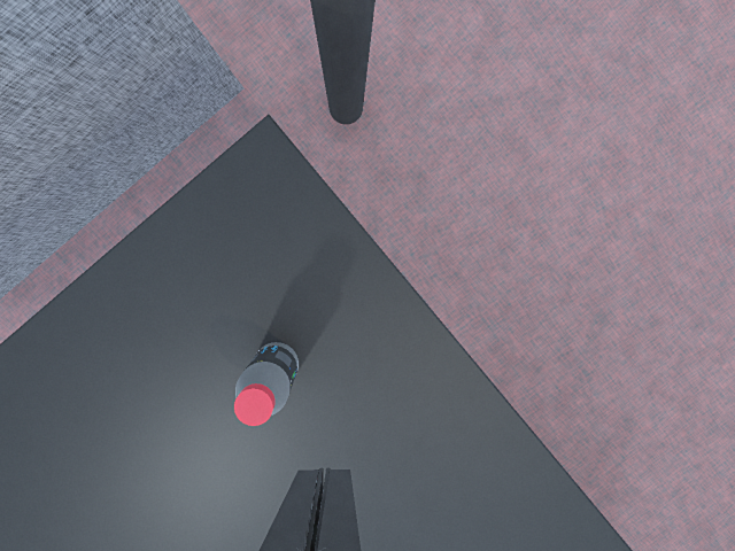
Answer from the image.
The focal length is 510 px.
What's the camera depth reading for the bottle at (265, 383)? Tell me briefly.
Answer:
16.4 in, roughly.
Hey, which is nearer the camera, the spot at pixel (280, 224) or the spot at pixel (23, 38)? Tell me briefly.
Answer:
Looks like the spot at pixel (280, 224).
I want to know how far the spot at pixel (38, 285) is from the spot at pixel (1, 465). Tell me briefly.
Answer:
38.9 in
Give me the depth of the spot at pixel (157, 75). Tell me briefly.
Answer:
That's 37.8 in.
